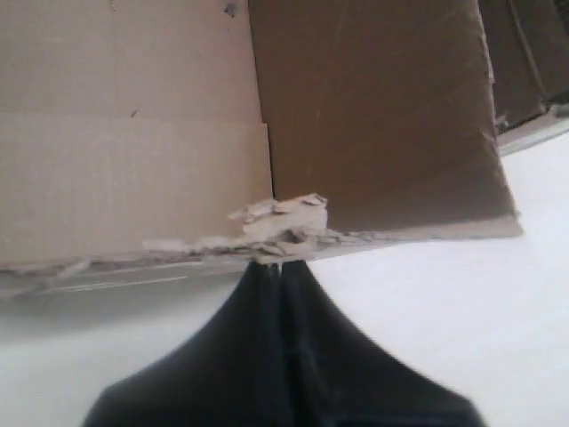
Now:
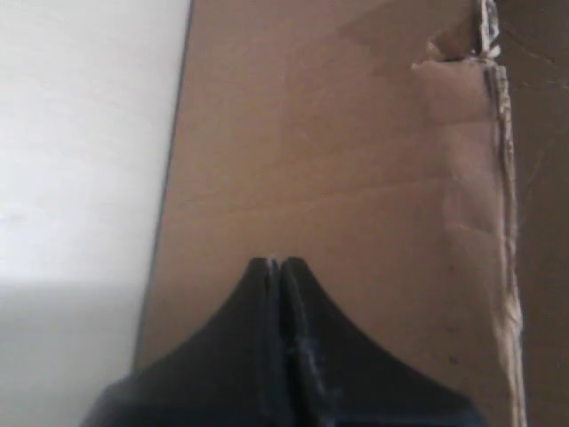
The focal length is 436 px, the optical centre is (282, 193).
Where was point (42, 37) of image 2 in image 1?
out of view
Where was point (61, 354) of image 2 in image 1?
out of view
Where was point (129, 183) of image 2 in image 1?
out of view
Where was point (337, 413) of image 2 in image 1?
on the gripper
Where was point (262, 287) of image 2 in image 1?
on the gripper
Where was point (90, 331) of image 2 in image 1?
out of view
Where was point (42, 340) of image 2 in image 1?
out of view
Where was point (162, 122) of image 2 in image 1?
out of view
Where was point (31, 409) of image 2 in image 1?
out of view
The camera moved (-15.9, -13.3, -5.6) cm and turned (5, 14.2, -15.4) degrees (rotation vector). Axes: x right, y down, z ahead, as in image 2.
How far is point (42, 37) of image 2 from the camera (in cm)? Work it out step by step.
Same point in image 1: out of view, so can't triangulate
Depth ≈ 23.5 cm
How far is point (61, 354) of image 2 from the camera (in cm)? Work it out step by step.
Same point in image 1: out of view, so can't triangulate
Depth ≈ 21.9 cm
